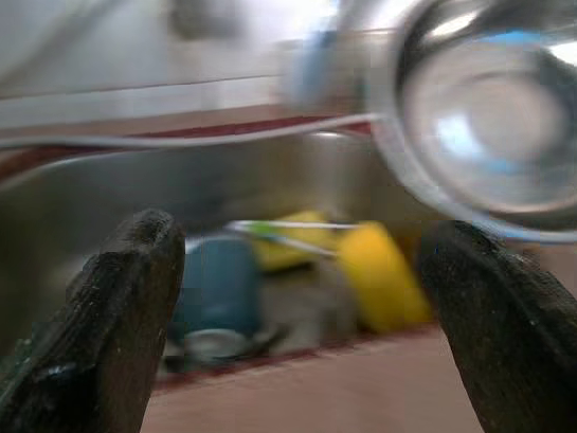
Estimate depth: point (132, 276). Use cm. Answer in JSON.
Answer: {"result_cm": 7.0}
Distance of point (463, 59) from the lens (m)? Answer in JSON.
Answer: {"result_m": 0.223}
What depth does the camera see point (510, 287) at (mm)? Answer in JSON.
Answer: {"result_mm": 73}
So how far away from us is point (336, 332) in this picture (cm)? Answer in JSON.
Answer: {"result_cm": 43.5}
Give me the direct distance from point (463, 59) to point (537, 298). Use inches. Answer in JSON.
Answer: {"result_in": 7.4}
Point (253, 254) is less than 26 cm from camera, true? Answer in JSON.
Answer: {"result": false}
